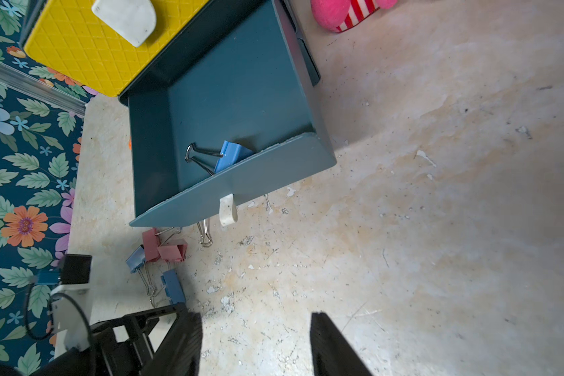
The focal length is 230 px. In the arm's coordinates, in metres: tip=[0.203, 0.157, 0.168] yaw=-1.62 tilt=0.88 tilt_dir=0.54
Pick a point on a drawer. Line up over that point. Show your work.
Drawer: at (236, 93)
Going straight down, the gripper lands at: (344, 285)
Offset right in the image: about -0.066 m
Offset up in the image: about 0.174 m
Image right, in the arm's axes = (cos(yaw), sin(yaw)) = (cos(-1.62), sin(-1.62)) = (-0.049, -0.999)
Image up, in the arm's axes = (-sin(yaw), cos(yaw)) = (0.999, -0.049)
Move = offset right * image right + offset up * image up = -0.066 * (-0.049, -0.999) + 0.174 * (0.999, -0.049) = (0.177, 0.057) m
Goal = tip + move = (0.203, 0.157) + (0.177, 0.057) = (0.380, 0.214) m
Distance to move = sqrt(0.177^2 + 0.057^2) = 0.186 m
Lined up already (within 0.02 m)? 0.186 >= 0.02, so no
